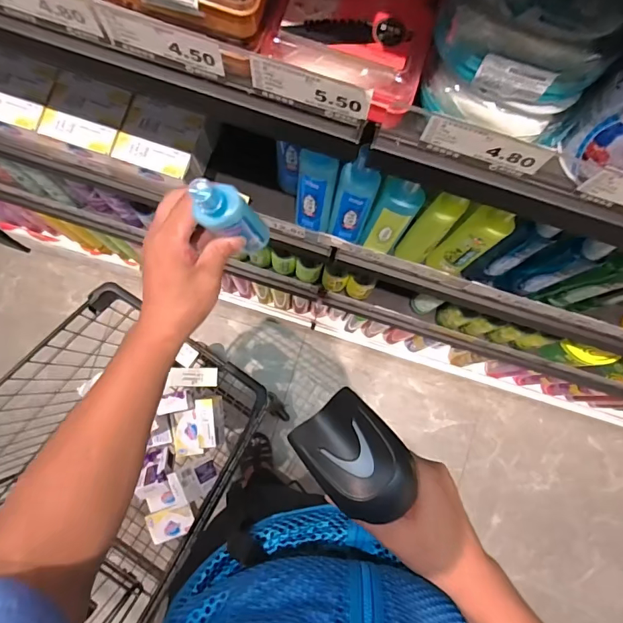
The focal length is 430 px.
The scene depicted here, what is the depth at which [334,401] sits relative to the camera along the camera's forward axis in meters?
0.34

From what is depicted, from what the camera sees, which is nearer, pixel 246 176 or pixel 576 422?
pixel 246 176

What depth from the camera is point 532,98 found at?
310mm

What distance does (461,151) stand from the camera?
350 millimetres

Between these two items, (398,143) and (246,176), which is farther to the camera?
(246,176)

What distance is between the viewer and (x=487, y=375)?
1177 mm

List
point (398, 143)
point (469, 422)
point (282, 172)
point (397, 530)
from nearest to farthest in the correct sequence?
point (397, 530), point (398, 143), point (282, 172), point (469, 422)

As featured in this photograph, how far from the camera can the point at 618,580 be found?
1.21 m

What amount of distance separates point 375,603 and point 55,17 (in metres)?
0.50

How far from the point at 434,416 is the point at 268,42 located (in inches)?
46.32

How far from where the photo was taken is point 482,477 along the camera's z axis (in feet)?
4.12

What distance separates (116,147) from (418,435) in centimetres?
100.7

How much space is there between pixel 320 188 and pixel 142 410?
1.003 feet

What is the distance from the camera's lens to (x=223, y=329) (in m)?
1.32

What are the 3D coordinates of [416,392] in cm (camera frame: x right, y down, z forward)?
(32.1, 26.1, 131.3)

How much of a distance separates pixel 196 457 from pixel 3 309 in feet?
2.77

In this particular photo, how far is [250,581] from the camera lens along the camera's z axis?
33.2 cm

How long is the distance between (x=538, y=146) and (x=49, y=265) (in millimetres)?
1366

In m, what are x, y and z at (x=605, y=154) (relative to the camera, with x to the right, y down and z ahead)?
(0.211, -0.108, 0.329)

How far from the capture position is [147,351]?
0.38 metres

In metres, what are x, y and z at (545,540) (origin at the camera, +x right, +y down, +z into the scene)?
(0.699, 0.691, 1.226)

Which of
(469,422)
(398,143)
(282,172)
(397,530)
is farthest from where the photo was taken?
(469,422)
